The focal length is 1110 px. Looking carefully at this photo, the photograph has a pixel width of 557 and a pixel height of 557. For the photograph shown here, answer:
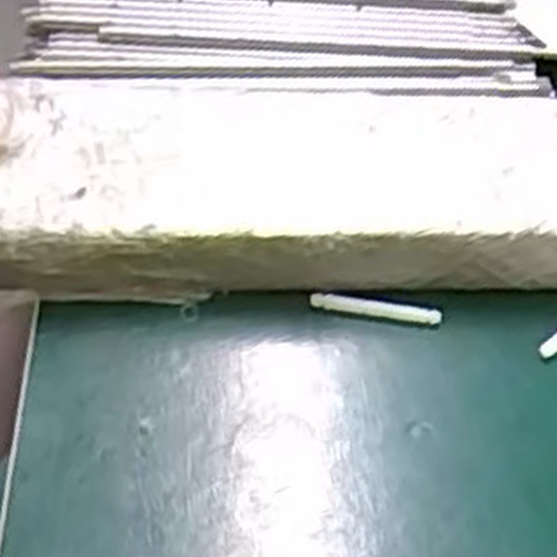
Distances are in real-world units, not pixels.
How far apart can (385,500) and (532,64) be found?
0.915ft

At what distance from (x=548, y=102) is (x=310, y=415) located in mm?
225

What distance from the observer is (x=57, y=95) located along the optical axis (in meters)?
0.525

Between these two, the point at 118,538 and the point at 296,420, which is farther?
the point at 296,420

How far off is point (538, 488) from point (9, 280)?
239 millimetres

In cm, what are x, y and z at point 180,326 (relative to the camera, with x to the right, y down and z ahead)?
(-4.3, 2.1, 49.6)

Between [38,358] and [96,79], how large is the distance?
0.147 metres

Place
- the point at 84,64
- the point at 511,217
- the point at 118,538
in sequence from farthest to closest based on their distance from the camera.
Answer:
the point at 84,64, the point at 511,217, the point at 118,538

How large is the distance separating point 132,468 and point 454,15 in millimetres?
322

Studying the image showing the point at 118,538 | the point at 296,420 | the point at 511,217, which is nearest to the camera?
the point at 118,538

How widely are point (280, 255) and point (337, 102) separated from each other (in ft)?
0.337

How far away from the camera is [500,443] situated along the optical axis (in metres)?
0.463

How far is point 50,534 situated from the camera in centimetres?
41.0

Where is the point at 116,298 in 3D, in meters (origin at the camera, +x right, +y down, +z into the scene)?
(-0.072, 0.009, 0.497)

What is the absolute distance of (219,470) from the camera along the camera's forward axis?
0.437 meters

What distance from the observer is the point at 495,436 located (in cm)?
46.6

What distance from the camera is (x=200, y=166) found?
1.679 feet

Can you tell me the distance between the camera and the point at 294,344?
0.496 m

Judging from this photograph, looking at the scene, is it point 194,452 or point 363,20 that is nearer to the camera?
point 194,452

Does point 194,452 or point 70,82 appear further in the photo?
point 70,82

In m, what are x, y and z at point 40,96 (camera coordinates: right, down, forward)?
(-0.109, -0.083, 0.524)

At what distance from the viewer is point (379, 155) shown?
0.526 metres

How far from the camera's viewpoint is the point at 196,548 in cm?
41.2
